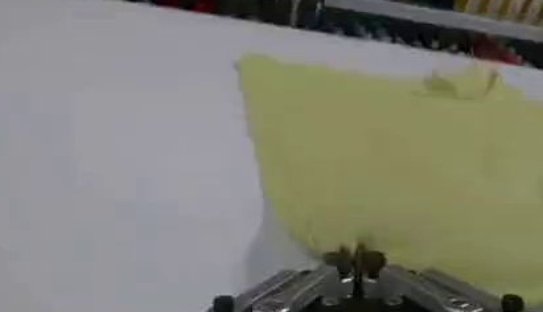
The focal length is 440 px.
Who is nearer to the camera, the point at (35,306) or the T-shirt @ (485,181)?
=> the point at (35,306)
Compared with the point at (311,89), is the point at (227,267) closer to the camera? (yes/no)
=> yes
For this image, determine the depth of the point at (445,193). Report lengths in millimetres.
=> approx. 389 millimeters
